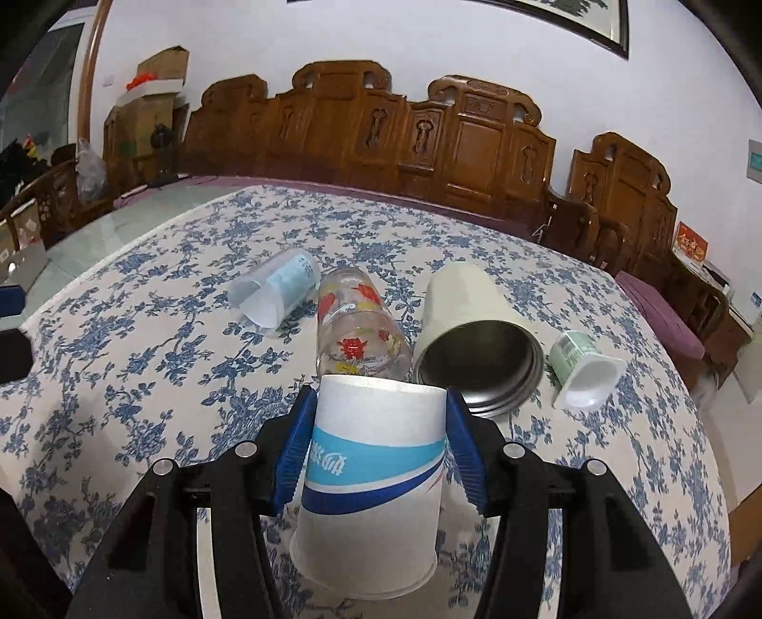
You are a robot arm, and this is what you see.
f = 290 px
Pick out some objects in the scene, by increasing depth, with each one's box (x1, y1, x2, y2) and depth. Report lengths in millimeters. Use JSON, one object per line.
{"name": "cream metal cup", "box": [412, 262, 544, 417], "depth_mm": 210}
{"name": "clear plastic cup", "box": [228, 248, 321, 335], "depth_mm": 262}
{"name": "carved wooden sofa", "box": [179, 60, 598, 259], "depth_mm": 1068}

